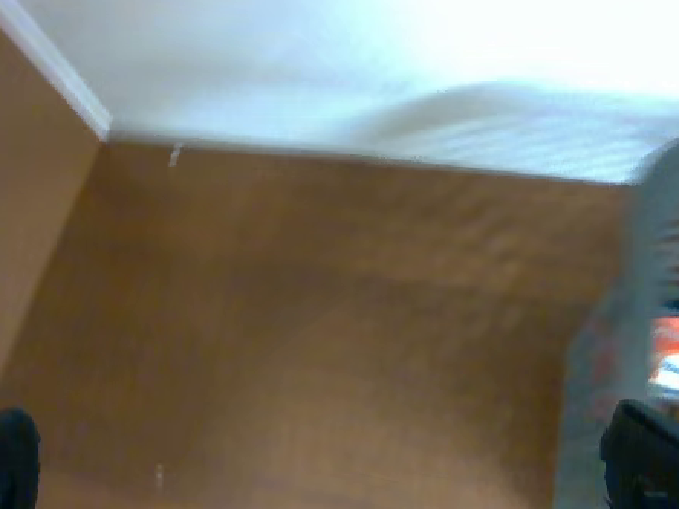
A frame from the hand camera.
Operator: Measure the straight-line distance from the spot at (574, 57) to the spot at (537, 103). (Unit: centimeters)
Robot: 6 centimetres.
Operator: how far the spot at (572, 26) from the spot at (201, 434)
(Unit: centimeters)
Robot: 51 centimetres.
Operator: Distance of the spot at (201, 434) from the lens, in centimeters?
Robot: 51 centimetres.
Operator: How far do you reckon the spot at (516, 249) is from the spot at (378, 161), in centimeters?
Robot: 20 centimetres.
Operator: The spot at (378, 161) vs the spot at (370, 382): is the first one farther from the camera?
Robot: Yes.
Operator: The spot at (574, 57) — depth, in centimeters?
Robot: 42 centimetres.
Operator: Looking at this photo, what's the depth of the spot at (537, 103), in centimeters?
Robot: 48 centimetres.
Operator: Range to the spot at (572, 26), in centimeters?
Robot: 39 centimetres.
